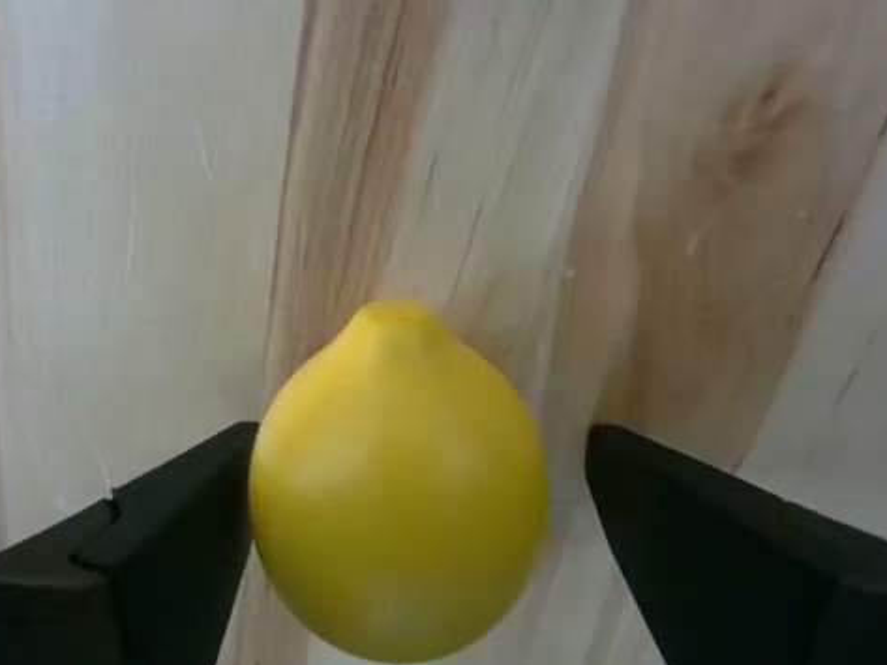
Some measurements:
A grasp on the yellow lemon at (400, 482) requires a jaw opening of about 0.049 m.
Seen from the camera, the yellow lemon at (400, 482) lies at a depth of 0.087 m.
